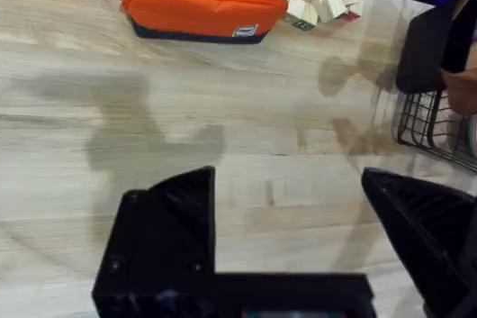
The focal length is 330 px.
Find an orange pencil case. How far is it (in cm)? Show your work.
Pixel: (209, 17)
Edges: (130, 18), (280, 18)
Apparent span = 280 - 130 = 150 px
Actual span ~ 21.5 cm
Distance = focal length * actual span / apparent span = 330 * 21.5 / 150 = 47.3 cm
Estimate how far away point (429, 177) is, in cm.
72.0
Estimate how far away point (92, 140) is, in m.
0.460
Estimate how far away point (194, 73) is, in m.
0.510
